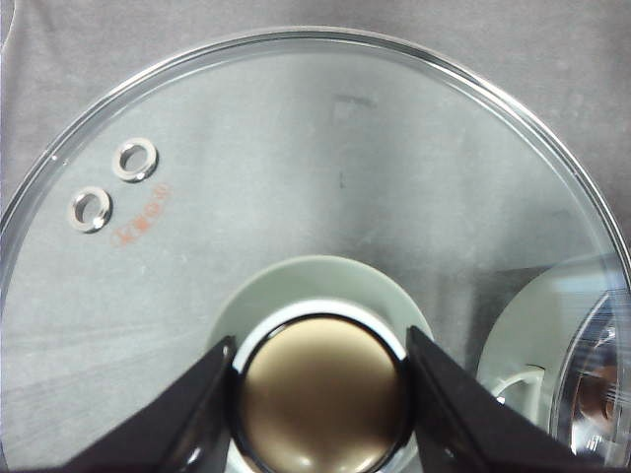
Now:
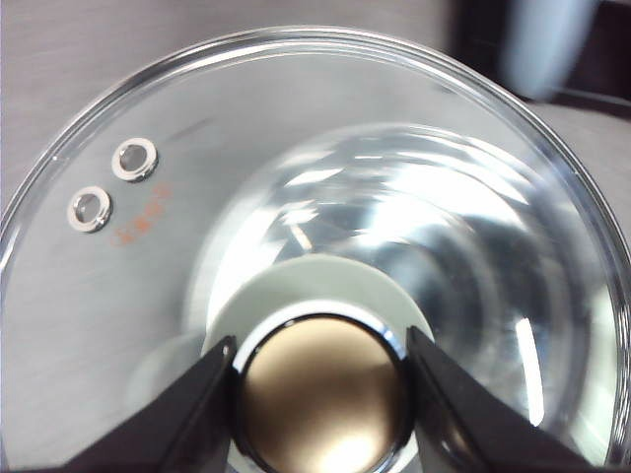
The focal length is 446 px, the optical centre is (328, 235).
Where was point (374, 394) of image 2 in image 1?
moved
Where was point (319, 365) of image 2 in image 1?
moved
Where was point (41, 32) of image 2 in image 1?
[408, 37]
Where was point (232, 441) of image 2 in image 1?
on the gripper
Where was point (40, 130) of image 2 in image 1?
[379, 123]
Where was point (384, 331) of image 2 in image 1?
moved
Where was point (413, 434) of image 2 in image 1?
moved
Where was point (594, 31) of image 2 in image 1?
out of view
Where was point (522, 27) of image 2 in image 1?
out of view
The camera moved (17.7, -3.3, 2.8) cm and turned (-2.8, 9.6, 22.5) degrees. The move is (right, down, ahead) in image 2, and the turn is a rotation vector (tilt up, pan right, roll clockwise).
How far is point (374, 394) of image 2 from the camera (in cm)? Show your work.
In image 1: it moved, so can't triangulate
Estimated depth ≈ 10.5 cm
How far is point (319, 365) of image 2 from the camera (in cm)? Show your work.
In image 1: it moved, so can't triangulate
Estimated depth ≈ 10.7 cm
